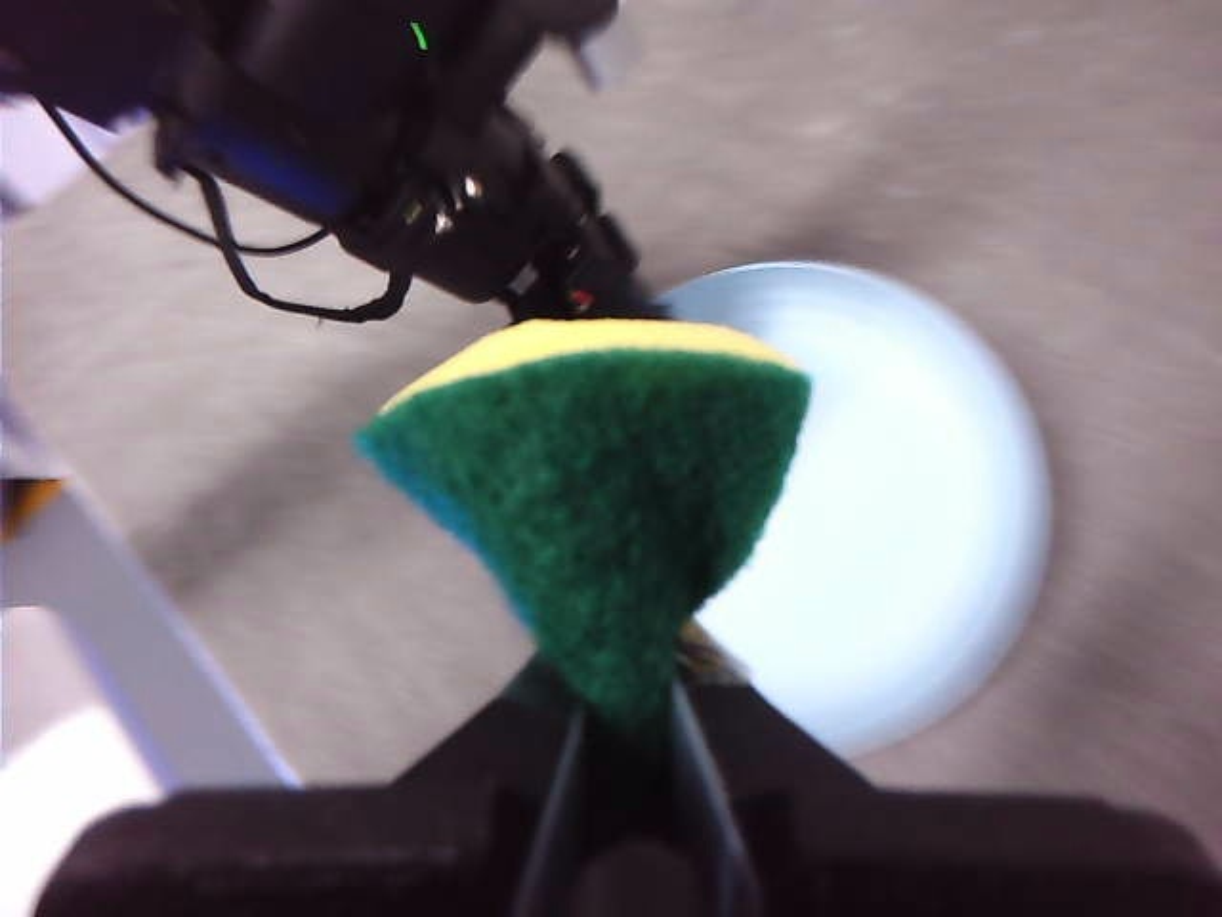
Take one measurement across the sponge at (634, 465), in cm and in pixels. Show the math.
Real size: about 4.5 cm
Edge pixels: (501, 585), (766, 348)
Apparent size = sqrt((766 - 501)^2 + (585 - 348)^2) = 356 px
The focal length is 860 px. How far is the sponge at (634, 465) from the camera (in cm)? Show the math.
Distance = focal length * real size / apparent size = 860 * 4.5 / 356 = 10.9 cm
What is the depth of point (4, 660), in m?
0.465
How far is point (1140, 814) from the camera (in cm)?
5.8
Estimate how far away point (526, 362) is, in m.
0.102
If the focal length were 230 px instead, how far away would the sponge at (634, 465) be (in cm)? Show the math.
Distance = focal length * real size / apparent size = 230 * 4.5 / 356 = 2.9 cm
